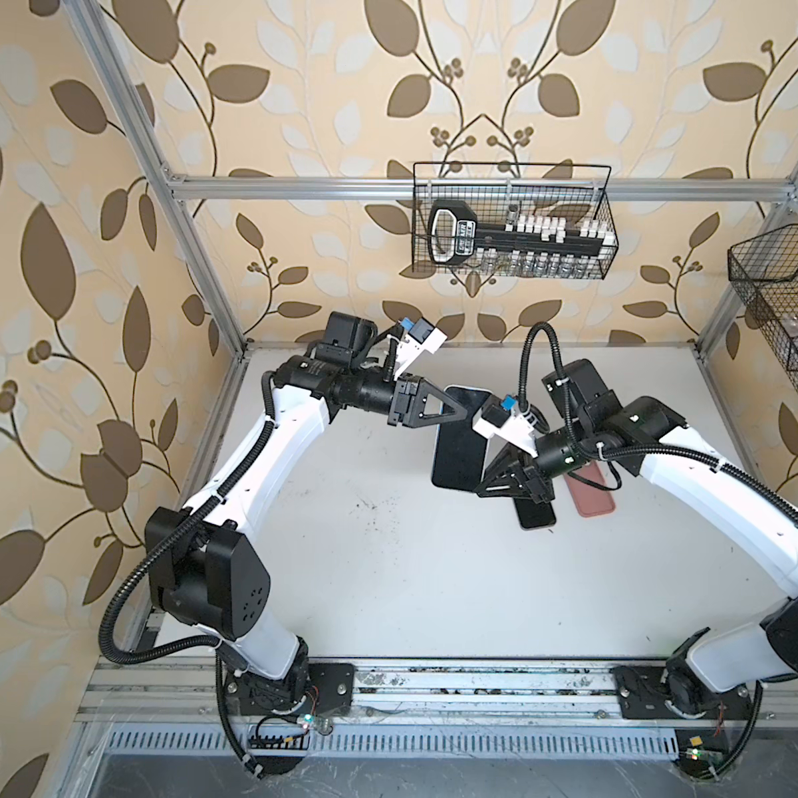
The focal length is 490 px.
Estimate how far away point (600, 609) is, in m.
0.849
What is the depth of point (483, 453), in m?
0.682
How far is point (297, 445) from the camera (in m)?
0.535
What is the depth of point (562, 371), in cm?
59.4
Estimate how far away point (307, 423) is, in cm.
54.3
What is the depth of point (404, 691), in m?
0.764
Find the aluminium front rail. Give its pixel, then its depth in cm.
(520, 701), 74.8 cm
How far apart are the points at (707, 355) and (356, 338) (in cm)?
99.4
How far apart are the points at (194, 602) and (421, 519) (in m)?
0.515
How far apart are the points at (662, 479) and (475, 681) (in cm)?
46.7
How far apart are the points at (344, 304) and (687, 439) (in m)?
0.852
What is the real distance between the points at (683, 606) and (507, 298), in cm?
71.7
